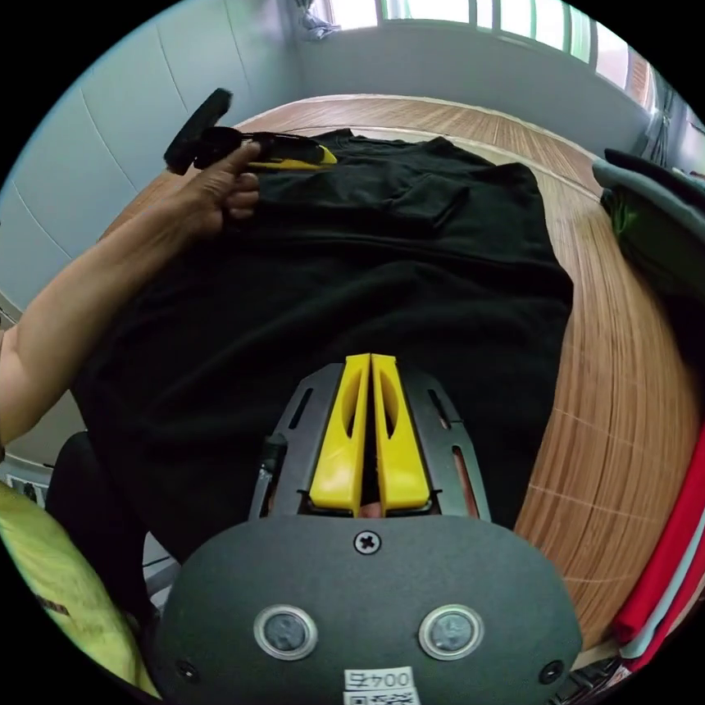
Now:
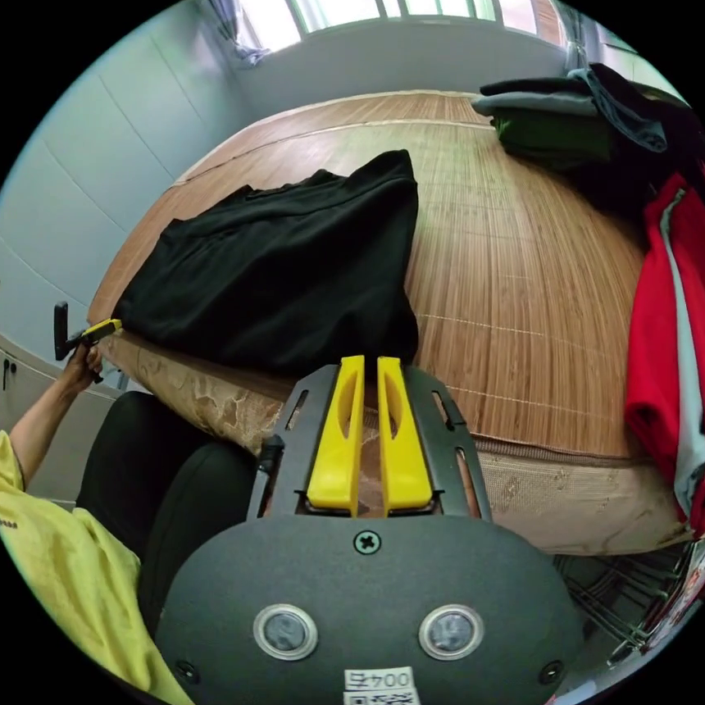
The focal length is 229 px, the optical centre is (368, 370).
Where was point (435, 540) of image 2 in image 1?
on the gripper
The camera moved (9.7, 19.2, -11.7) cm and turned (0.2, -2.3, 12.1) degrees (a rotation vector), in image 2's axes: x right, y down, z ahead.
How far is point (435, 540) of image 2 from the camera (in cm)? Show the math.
Match in image 1: it moves with the camera, so can't triangulate
Depth by eye ≈ 4.4 cm
